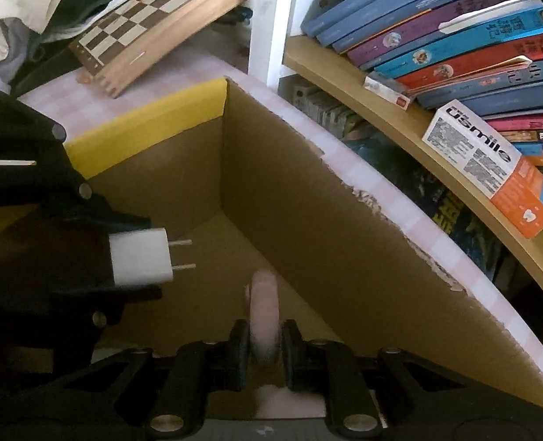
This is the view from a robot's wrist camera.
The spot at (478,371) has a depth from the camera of 108 mm.
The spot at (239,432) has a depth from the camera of 49 mm.
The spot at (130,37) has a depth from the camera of 306 mm.
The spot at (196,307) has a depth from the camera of 209 mm.
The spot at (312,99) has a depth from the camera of 415 mm.
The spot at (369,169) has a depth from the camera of 305 mm.
